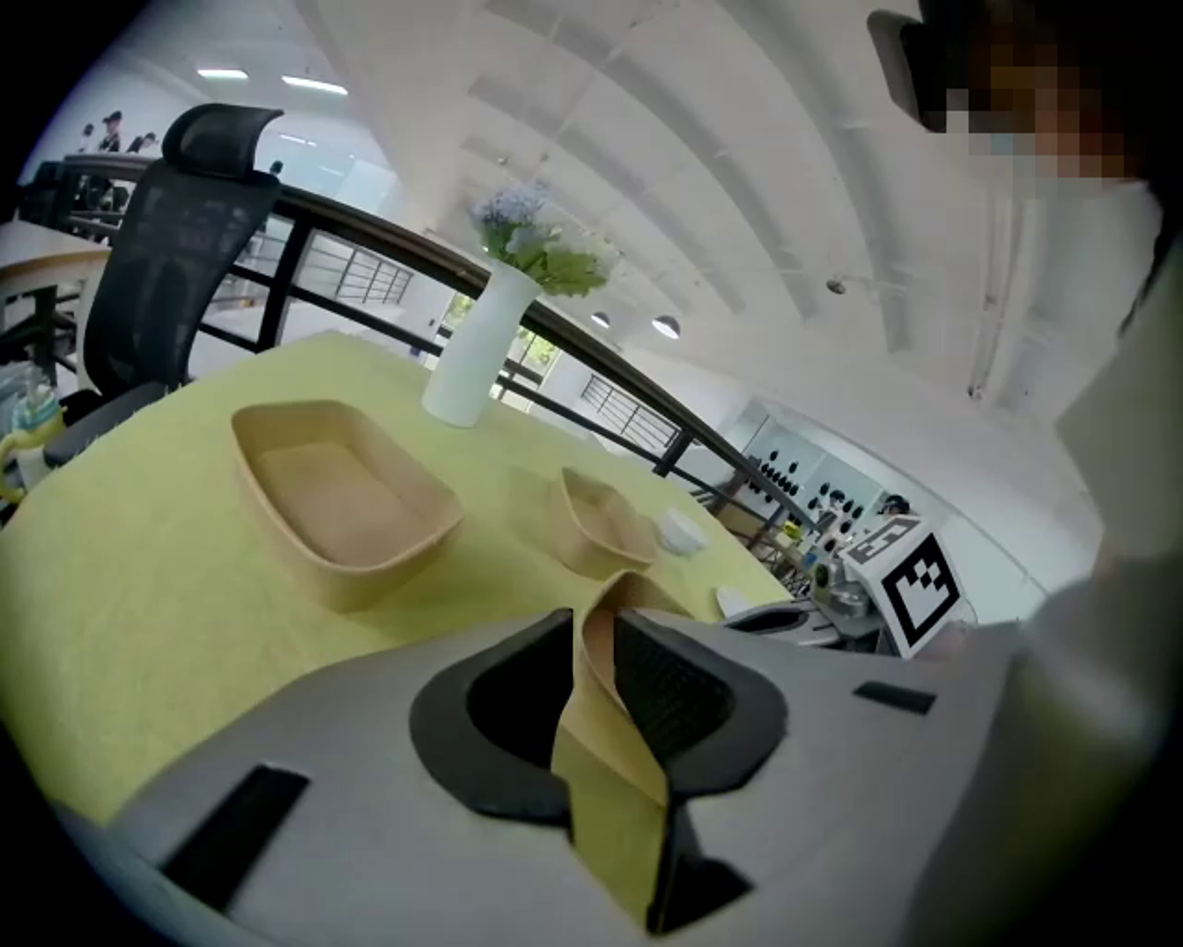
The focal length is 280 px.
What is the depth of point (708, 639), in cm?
7.0
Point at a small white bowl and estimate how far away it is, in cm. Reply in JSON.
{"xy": [679, 533], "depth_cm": 44.6}
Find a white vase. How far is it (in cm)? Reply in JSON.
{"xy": [477, 346], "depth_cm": 35.0}
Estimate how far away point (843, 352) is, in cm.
310.3
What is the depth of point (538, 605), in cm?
20.6
